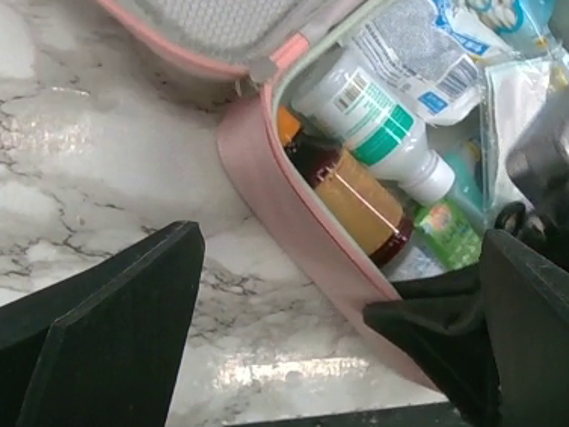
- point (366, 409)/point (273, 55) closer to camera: point (273, 55)
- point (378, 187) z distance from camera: 31.5 cm
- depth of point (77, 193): 30.6 cm
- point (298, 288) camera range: 34.7 cm
